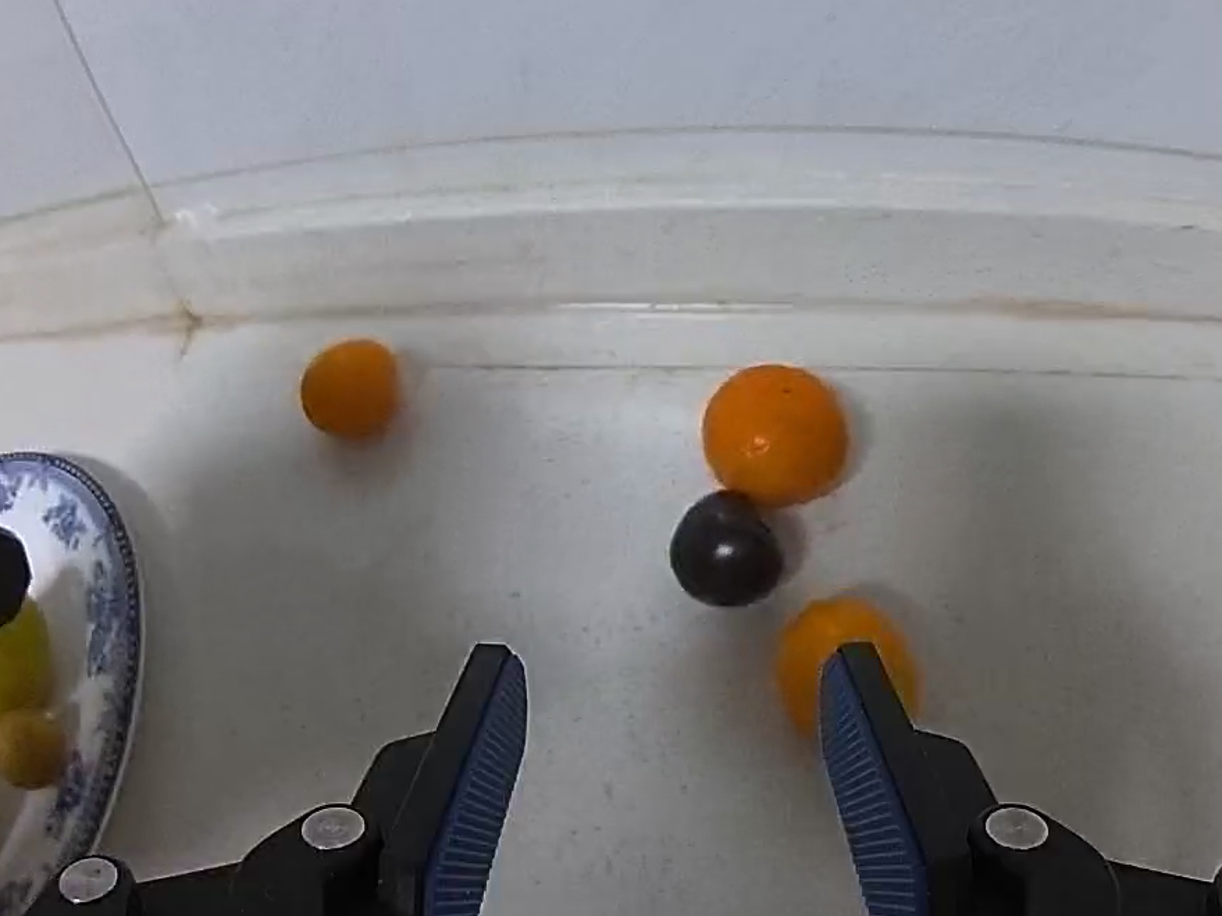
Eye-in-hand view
Prompt: The small orange seen at (779, 441) less wide than 0.81 inches?
Response: No.

Prompt: If I drew a straight line from the blue-patterned plate seen at (84, 580) to the small orange seen at (779, 441), how long would it be in inches? Number only.
Response: 9.2

